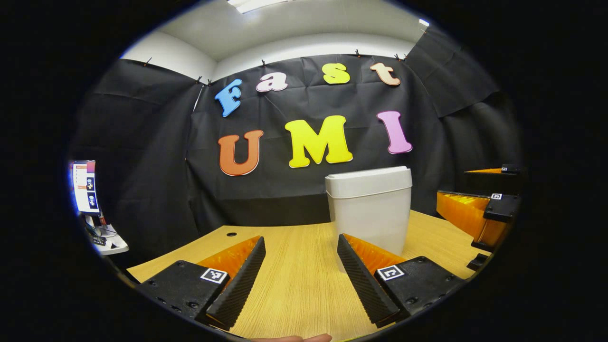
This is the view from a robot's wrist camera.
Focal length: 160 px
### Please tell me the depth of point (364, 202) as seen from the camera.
Roughly 9.8 in

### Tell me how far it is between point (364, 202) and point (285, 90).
Roughly 33.7 in

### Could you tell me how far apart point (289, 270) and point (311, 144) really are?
Roughly 24.6 in

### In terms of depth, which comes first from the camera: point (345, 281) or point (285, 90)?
Point (345, 281)

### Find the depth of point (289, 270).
Roughly 12.9 in

